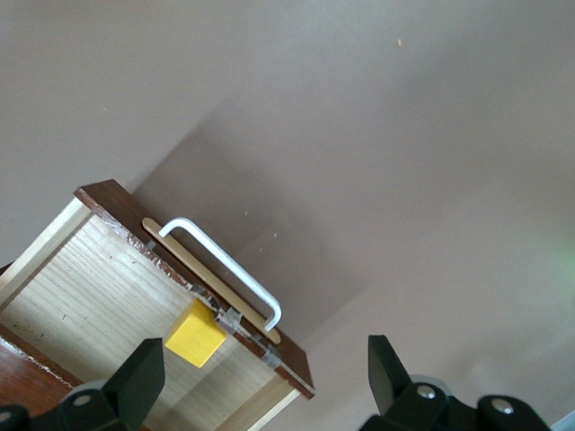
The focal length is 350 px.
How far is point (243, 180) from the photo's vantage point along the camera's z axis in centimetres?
50.2

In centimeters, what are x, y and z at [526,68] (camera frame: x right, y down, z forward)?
(32.5, -20.4, 47.4)

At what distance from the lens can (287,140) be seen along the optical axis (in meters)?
0.490

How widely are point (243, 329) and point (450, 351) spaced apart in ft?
1.353

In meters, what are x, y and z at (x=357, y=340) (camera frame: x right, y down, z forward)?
(0.113, 0.208, 0.581)

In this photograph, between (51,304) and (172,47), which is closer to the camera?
(51,304)

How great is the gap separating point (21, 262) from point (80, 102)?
0.232 metres

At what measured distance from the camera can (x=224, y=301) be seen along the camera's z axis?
380 millimetres

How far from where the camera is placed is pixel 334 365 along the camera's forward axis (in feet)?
1.944

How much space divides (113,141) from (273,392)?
396 millimetres

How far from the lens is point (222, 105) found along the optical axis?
47.4 centimetres

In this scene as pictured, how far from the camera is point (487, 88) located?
479 mm

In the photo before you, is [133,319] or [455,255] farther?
[455,255]

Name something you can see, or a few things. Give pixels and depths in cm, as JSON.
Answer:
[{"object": "block", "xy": [196, 334], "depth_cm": 37.5}, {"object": "handle", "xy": [231, 263], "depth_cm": 38.2}]

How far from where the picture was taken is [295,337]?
57.5 centimetres

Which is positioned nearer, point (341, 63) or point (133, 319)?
point (133, 319)

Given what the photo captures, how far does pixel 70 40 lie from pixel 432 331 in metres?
0.686

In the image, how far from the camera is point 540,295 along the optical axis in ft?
1.869
